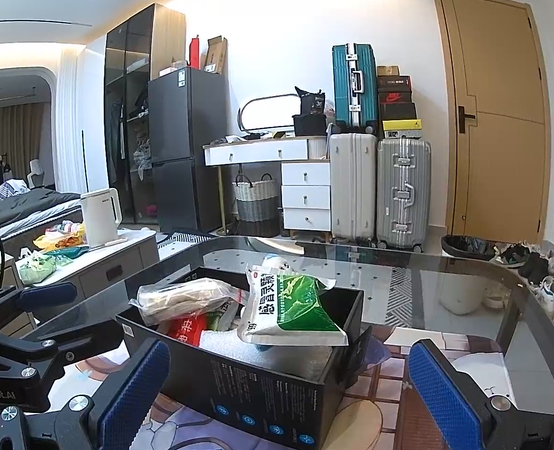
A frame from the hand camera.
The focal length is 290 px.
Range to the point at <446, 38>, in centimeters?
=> 161.5cm
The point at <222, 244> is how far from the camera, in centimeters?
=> 68.1cm
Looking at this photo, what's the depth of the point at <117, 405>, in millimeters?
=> 60mm
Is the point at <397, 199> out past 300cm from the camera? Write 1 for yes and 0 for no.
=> 0
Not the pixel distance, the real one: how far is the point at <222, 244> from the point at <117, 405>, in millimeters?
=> 626mm
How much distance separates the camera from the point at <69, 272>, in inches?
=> 30.1in
